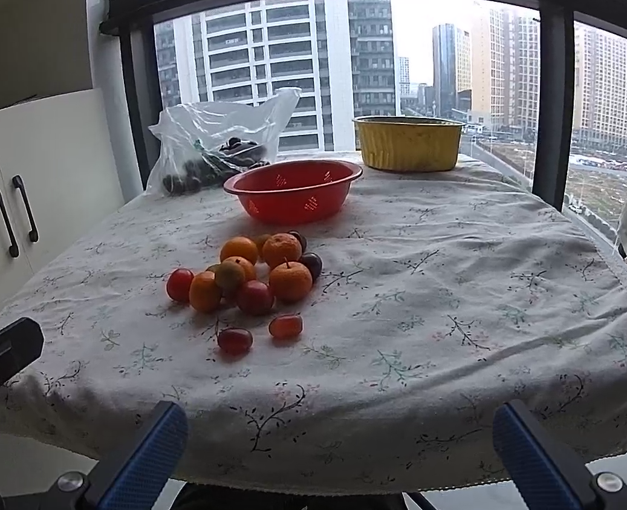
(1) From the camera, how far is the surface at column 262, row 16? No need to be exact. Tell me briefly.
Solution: Measured from the camera, the surface at column 262, row 16 is 86 cm away.
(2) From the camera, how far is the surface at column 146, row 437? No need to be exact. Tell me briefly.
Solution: Measured from the camera, the surface at column 146, row 437 is 8 cm away.
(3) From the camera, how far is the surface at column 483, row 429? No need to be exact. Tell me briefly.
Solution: Measured from the camera, the surface at column 483, row 429 is 20 cm away.
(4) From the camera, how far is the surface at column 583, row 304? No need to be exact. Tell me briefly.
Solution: Measured from the camera, the surface at column 583, row 304 is 27 cm away.
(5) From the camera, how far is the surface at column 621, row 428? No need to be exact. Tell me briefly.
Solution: Measured from the camera, the surface at column 621, row 428 is 19 cm away.
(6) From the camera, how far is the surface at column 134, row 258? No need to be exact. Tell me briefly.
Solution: Measured from the camera, the surface at column 134, row 258 is 46 cm away.
